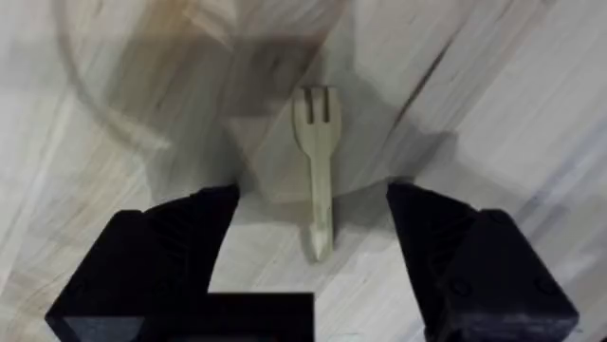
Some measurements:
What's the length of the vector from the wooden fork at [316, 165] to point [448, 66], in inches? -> Around 3.5in.
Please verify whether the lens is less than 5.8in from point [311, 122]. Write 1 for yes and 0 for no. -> 0
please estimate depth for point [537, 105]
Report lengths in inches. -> Around 7.9in.
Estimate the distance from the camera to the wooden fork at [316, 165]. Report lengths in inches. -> Around 7.9in.
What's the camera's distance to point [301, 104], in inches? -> Around 7.4in.
